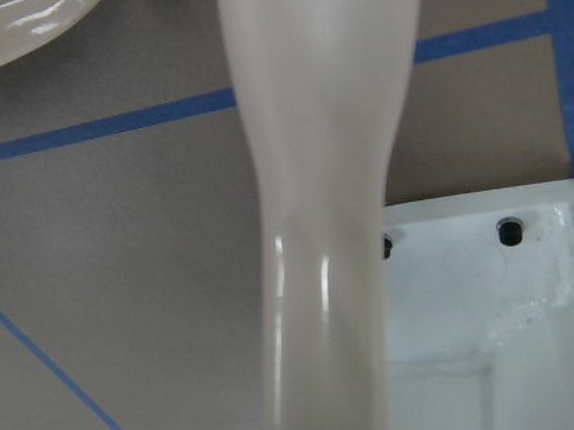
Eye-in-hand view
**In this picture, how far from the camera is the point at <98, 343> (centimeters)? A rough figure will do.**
47 centimeters

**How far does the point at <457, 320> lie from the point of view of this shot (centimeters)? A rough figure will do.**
35 centimeters

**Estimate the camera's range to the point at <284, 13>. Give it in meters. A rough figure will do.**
0.14 meters

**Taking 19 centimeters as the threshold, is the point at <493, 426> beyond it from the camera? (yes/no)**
yes

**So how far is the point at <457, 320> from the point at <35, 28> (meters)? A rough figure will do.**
0.26 meters

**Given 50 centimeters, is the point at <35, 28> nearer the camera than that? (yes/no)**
yes

